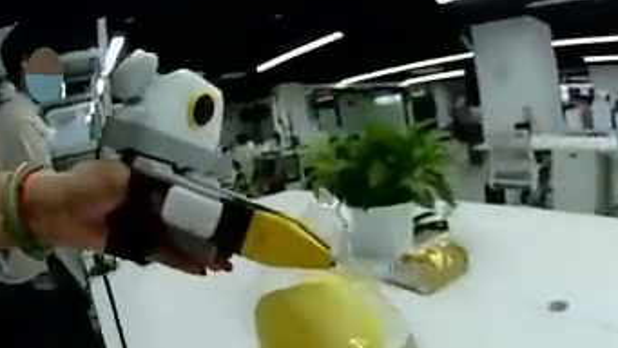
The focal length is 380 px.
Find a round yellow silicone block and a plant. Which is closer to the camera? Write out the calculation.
Round yellow silicone block: pixel (319, 327), depth ≈ 20.3 cm
Plant: pixel (379, 167), depth ≈ 79.9 cm
Compare the depths: 20.3 < 79.9
Closer: round yellow silicone block
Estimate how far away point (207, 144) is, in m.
0.26
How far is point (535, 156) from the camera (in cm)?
305.5
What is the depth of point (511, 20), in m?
4.45
